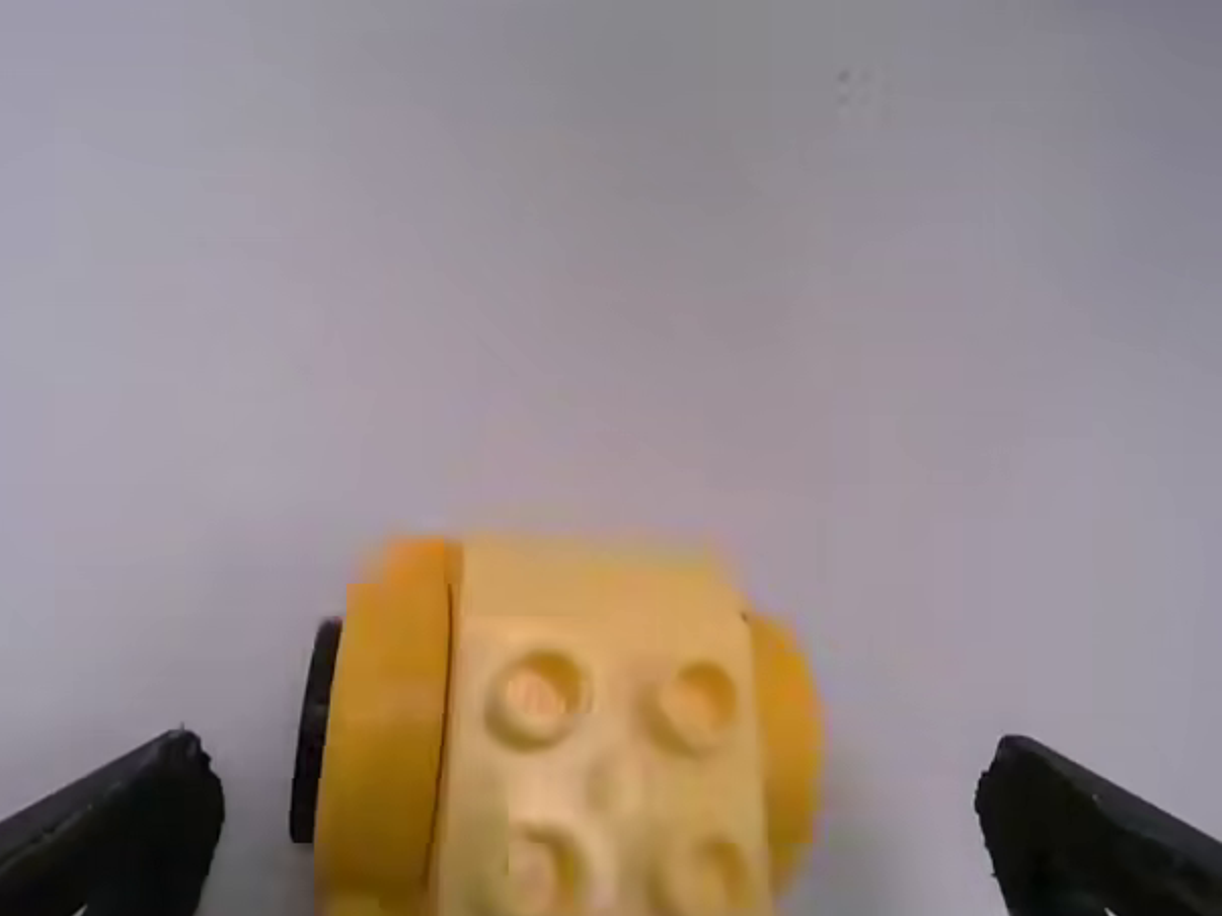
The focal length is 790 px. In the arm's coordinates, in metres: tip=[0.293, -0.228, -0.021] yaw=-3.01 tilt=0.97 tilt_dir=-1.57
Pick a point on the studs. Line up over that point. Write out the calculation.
Studs: pixel (540, 696)
Where the gripper would land: (595, 781)
Offset right in the image ≈ -0.010 m
Offset up in the image ≈ 0.004 m
Image right, in the arm's axes = (cos(yaw), sin(yaw)) = (cos(-3.01), sin(-3.01)) = (-0.991, -0.131)
Image up, in the arm's axes = (-sin(yaw), cos(yaw)) = (0.131, -0.991)
Move = offset right × image right + offset up × image up = -0.010 × (-0.991, -0.131) + 0.004 × (0.131, -0.991) = (0.010, -0.003) m
Target = tip + move = (0.293, -0.228) + (0.010, -0.003) = (0.303, -0.231) m
Distance to move = √(0.010² + (-0.003)²) = 0.010 m
Lined up before the move (within 0.02 m)? 0.010 < 0.02, so yes
